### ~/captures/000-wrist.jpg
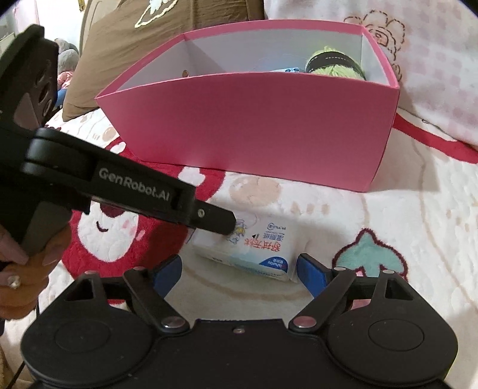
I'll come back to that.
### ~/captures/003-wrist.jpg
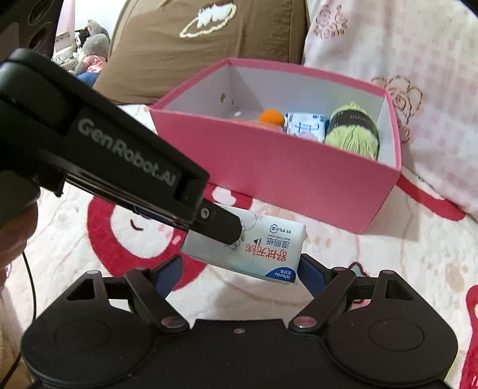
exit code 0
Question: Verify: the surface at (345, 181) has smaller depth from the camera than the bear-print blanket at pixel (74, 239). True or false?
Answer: true

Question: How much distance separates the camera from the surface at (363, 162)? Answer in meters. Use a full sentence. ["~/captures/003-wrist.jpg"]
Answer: From where the picture was taken, the surface at (363, 162) is about 0.164 m away.

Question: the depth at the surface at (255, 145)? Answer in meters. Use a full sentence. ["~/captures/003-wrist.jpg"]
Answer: The distance from the camera to the surface at (255, 145) is 0.210 m.

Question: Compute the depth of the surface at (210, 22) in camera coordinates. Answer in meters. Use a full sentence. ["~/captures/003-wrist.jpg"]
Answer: Relative to the camera, the surface at (210, 22) sits at a depth of 0.344 m.

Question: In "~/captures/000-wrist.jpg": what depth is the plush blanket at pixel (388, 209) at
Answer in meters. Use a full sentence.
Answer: The camera's distance to the plush blanket at pixel (388, 209) comes out to 0.162 m.

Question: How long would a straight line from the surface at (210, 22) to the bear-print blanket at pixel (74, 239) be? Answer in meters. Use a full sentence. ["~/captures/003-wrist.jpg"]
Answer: The distance from the surface at (210, 22) to the bear-print blanket at pixel (74, 239) is 0.472 m.

